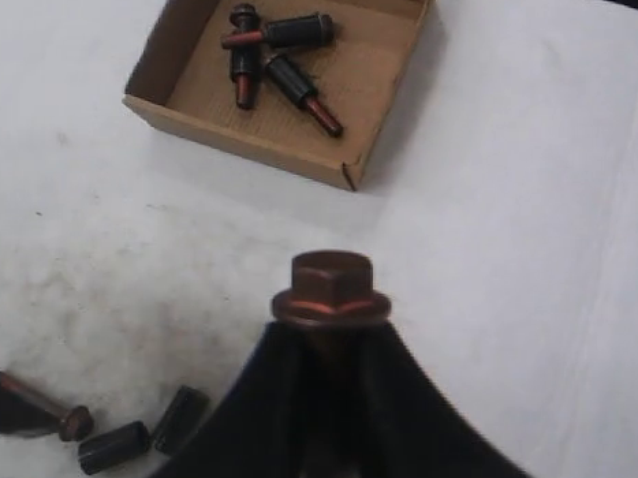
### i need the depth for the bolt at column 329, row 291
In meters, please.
about 0.110 meters

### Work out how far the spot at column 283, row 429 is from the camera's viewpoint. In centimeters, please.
about 8.4 centimeters

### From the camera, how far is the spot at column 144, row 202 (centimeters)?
about 43.4 centimeters

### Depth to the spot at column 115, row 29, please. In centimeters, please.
about 48.1 centimeters

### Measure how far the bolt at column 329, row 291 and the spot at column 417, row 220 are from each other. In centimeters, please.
about 29.2 centimeters

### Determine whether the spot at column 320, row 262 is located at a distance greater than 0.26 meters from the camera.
no

